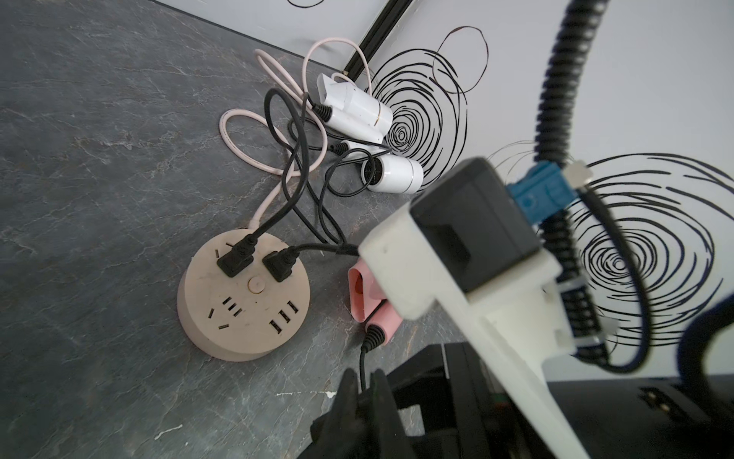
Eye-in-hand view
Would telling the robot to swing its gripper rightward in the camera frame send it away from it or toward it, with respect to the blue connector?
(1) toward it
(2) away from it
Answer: 1
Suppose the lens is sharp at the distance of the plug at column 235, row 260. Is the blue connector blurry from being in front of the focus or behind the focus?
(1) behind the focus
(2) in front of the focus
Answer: 2
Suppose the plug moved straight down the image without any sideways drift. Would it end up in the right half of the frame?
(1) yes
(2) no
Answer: 2
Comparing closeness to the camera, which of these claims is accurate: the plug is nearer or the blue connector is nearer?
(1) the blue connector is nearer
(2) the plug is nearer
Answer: 1
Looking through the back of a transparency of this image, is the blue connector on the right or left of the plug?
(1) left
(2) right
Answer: 1
